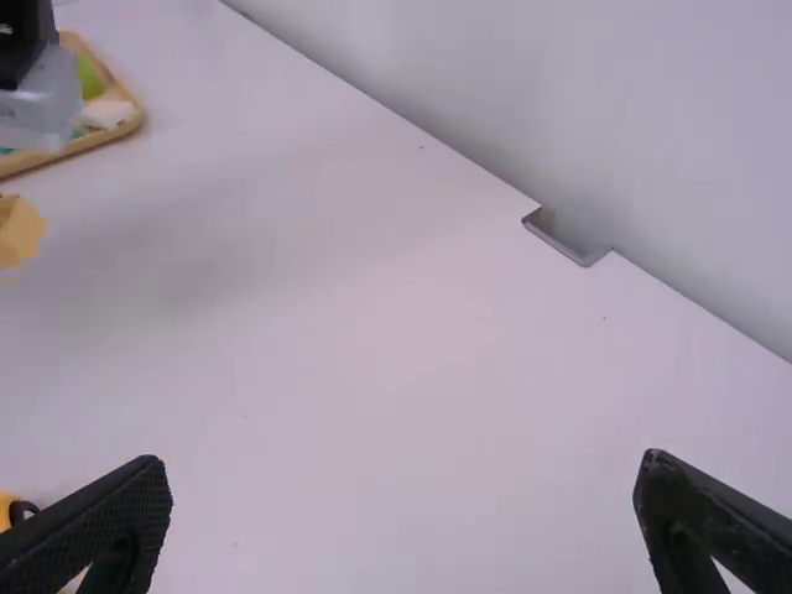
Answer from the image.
Query: Tell me the gap between the fingertips and the held yellow block. In mm, please.
Result: 247 millimetres
